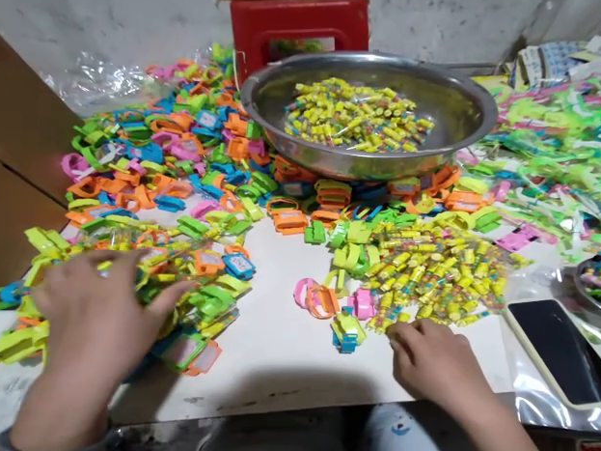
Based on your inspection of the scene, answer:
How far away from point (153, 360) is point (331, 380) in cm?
21.5

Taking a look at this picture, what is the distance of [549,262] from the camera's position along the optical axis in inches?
17.57

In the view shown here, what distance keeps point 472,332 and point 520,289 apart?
4.51 inches

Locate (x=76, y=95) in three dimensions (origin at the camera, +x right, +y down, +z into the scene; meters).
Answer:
(-0.560, -0.423, 0.911)

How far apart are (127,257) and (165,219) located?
1.159 ft

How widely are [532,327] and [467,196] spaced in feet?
0.993

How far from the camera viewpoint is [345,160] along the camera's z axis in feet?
1.679

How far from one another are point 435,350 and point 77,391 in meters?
0.306

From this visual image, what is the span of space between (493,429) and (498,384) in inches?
4.58

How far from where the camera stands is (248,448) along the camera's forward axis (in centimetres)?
28.8

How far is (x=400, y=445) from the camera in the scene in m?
0.302

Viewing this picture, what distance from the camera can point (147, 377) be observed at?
0.336m

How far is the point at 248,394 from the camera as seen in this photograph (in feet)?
1.029

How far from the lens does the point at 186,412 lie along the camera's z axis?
0.303 meters

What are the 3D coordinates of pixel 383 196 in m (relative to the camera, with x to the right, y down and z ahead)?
(0.151, -0.066, 0.549)

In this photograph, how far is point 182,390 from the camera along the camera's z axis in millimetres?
333

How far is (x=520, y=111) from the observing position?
609mm

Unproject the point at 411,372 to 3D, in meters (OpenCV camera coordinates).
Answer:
(0.119, 0.208, 0.280)
